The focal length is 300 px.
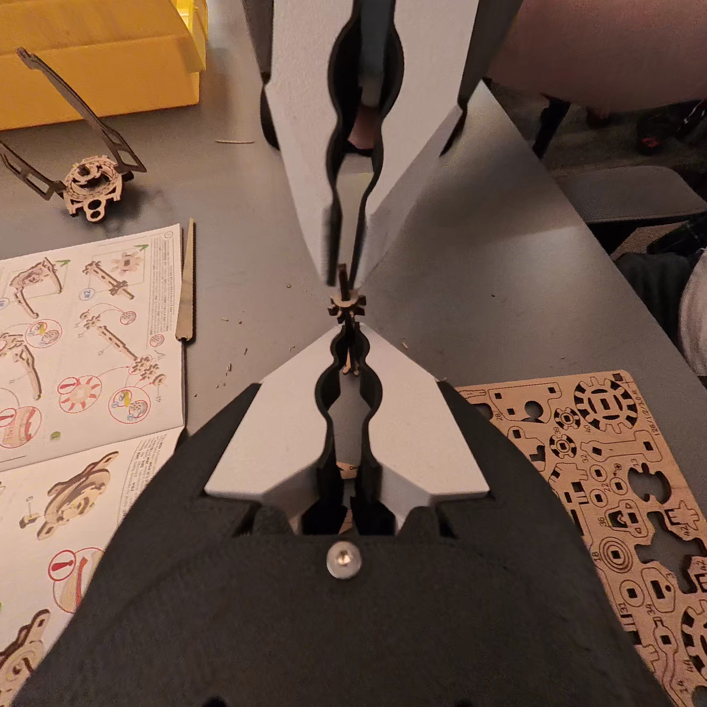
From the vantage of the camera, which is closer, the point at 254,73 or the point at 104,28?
the point at 104,28

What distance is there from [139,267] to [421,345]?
0.654 ft

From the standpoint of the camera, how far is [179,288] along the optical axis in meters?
0.198

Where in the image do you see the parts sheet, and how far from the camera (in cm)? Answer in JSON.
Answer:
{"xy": [612, 478], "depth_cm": 14.2}

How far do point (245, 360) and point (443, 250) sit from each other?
0.152 meters

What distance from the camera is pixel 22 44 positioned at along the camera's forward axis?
22.8 centimetres

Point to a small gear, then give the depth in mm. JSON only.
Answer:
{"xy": [346, 304], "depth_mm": 120}

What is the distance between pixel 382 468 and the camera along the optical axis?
0.069 metres

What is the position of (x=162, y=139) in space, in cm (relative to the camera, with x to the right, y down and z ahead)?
(-17.3, -19.4, 26.9)

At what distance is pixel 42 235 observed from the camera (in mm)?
221

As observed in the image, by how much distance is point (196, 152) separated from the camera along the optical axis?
26.0 centimetres

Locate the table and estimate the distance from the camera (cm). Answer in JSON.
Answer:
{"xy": [478, 267], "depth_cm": 20.2}

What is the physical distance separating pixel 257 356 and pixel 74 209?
18.6cm

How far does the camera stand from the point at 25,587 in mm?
118

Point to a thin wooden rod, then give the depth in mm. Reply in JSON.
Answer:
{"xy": [349, 344], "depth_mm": 133}

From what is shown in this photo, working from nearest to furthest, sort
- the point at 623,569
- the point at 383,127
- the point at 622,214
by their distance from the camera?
1. the point at 383,127
2. the point at 623,569
3. the point at 622,214

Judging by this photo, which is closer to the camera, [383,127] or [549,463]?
[383,127]

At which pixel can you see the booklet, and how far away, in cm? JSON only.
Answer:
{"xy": [91, 344], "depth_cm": 18.0}

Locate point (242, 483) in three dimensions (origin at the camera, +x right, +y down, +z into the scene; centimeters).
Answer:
(-2.5, 2.9, 6.6)

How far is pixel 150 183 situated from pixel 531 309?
0.306 meters

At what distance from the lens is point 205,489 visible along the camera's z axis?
65mm

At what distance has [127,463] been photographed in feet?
0.465

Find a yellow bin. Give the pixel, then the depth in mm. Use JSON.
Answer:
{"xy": [95, 57], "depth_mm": 243}
